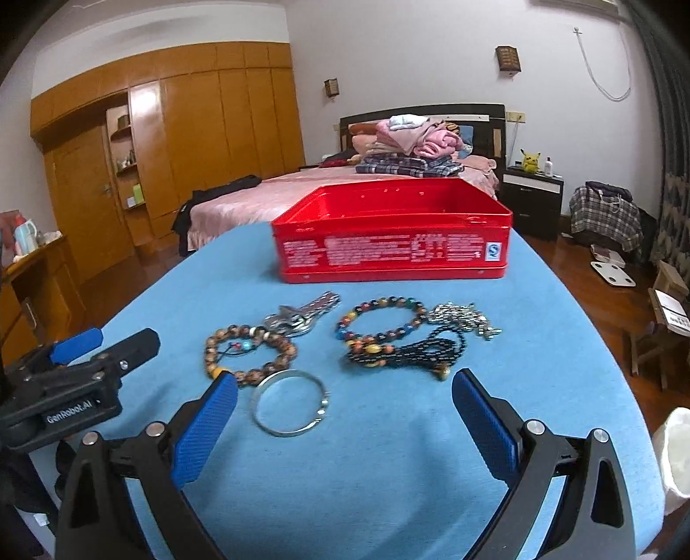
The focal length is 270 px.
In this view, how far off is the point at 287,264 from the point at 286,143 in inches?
148.05

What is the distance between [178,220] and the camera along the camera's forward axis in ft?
5.510

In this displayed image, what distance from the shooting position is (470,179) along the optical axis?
155.4 centimetres

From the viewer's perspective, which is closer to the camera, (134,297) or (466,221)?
(466,221)

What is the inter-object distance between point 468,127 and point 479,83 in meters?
0.484

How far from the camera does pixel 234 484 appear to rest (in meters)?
0.101

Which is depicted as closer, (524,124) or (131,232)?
(524,124)

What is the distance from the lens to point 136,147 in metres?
2.016

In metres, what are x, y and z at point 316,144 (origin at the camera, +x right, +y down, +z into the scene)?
(-0.388, -1.898, 3.414)

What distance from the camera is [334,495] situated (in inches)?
3.79

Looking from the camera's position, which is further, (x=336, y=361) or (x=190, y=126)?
(x=190, y=126)

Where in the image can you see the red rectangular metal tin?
[389, 251]

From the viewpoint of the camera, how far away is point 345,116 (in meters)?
2.876

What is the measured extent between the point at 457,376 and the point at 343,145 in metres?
3.433

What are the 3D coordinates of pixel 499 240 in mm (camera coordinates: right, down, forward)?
(149, -40, 227)

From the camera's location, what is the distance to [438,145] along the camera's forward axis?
1235mm

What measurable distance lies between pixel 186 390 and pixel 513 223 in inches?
84.58

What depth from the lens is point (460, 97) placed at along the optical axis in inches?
74.04
